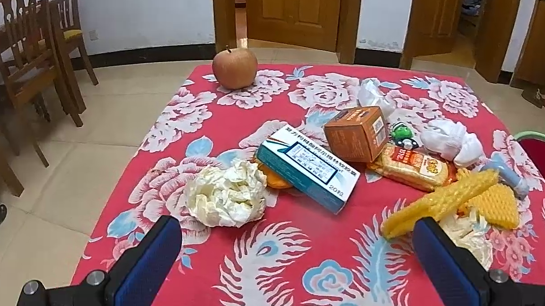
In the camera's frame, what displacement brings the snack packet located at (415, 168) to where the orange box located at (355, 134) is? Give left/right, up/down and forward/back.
left 2.5 inches, up 1.4 inches, forward 0.1 inches
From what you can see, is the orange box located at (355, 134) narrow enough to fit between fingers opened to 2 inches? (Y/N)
N
